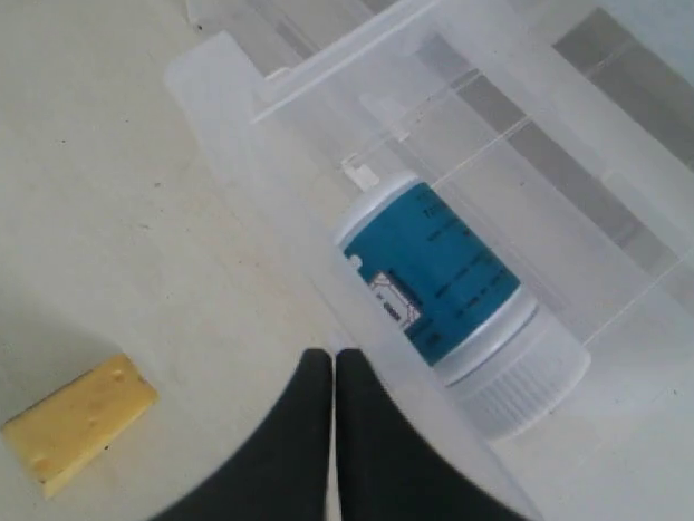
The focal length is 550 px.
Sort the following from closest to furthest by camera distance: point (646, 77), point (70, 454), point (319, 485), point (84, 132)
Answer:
point (319, 485)
point (70, 454)
point (84, 132)
point (646, 77)

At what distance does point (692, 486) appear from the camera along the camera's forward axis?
0.328 metres

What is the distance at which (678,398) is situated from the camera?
1.126ft

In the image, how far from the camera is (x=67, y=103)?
356 millimetres

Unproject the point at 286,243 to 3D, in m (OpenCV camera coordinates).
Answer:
(-0.038, -0.011, 0.344)

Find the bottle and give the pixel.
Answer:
(445, 286)

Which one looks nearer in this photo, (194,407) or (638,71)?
(194,407)

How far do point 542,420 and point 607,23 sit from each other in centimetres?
30.6

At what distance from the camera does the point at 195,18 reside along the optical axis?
37.7cm

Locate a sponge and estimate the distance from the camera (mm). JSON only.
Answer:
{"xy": [71, 420], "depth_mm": 271}

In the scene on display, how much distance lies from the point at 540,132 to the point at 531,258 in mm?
96

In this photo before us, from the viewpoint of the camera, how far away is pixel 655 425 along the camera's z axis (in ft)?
1.104

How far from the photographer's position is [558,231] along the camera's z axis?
1.202ft

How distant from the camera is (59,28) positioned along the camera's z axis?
37.2 centimetres

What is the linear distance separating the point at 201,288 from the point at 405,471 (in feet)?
0.901

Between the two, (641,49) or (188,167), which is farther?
(641,49)

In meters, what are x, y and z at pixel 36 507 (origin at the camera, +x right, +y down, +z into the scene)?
(-0.159, 0.126, 0.287)

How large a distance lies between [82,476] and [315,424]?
0.262m

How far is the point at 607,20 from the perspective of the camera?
42.7 cm
